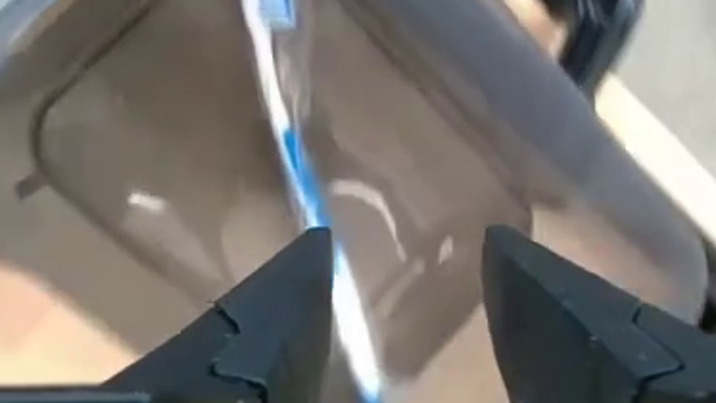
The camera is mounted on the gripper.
Relative to my gripper, is the grey bin at (96, 177) on the left or the right?
=> Relative to the end effector, the grey bin at (96, 177) falls on the left.
Relative to my gripper, is the blue toothbrush at (298, 158) on the left or the right?
=> Relative to the end effector, the blue toothbrush at (298, 158) falls on the left.
